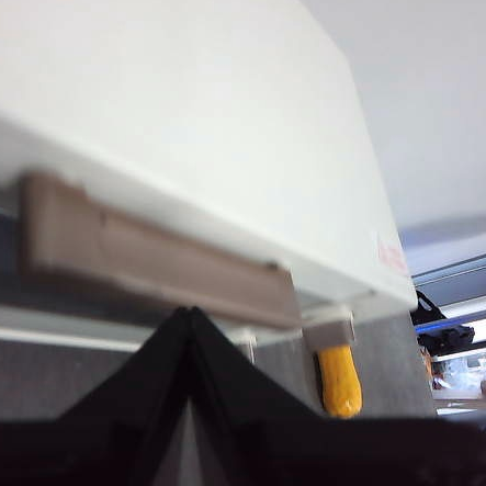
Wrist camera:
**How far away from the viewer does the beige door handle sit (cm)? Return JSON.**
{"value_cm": 16.2}

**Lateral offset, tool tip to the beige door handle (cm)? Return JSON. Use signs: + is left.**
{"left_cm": 1.0}

